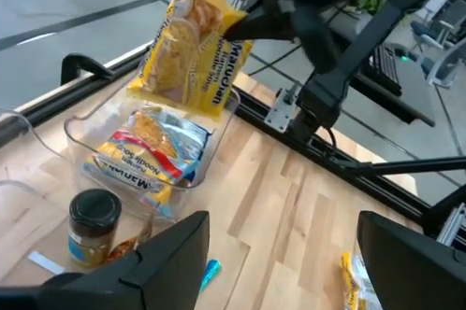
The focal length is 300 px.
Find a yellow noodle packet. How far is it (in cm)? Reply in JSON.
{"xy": [193, 63], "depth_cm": 35.2}
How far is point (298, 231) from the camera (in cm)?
52.4
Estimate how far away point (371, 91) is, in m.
1.011
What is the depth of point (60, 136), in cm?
44.0
